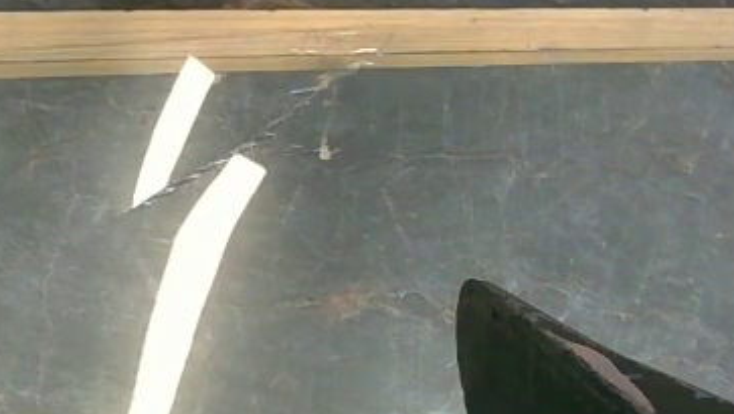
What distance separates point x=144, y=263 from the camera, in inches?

Approx. 11.6 in.

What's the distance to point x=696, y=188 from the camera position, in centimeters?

Approx. 38.8 cm.

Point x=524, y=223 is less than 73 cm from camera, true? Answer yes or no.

Yes.

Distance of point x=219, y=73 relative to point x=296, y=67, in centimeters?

Approx. 2.7 cm.

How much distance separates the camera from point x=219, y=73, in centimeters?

Approx. 29.6 cm.

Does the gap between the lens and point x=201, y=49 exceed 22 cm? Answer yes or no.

Yes.

